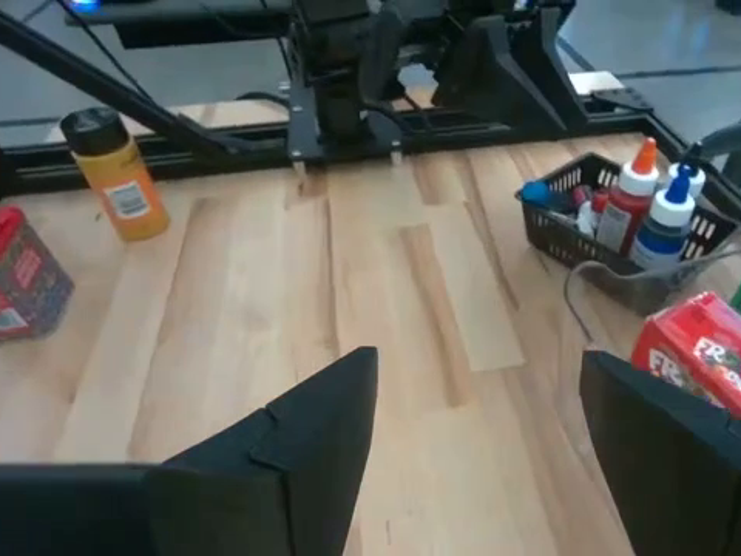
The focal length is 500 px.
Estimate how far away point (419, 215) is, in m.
0.497
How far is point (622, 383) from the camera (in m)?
0.086
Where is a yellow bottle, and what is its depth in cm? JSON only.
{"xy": [101, 141], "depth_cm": 40.7}
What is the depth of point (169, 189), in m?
0.528
